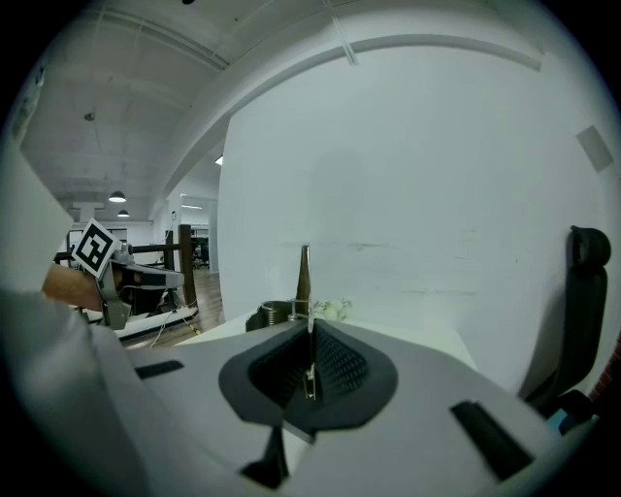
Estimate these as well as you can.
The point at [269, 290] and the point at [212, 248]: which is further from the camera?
point at [212, 248]
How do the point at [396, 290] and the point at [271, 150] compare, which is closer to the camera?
point at [396, 290]
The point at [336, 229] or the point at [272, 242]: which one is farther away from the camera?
point at [272, 242]
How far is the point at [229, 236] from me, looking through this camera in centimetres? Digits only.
89.5
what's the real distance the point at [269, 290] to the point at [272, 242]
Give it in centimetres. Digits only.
25.7
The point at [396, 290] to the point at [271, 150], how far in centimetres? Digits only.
87.5
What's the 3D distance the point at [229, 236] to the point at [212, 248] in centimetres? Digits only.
420.2
